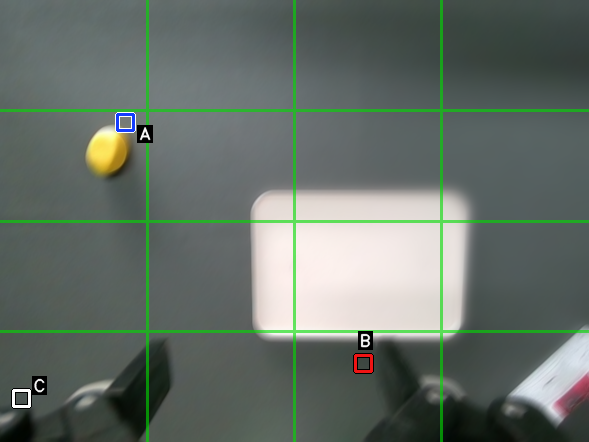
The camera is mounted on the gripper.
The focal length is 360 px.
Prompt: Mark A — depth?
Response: 22.9 in

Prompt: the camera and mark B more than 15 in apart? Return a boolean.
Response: true

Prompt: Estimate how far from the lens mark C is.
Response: 24.8 in

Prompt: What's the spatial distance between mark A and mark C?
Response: 20.5 in

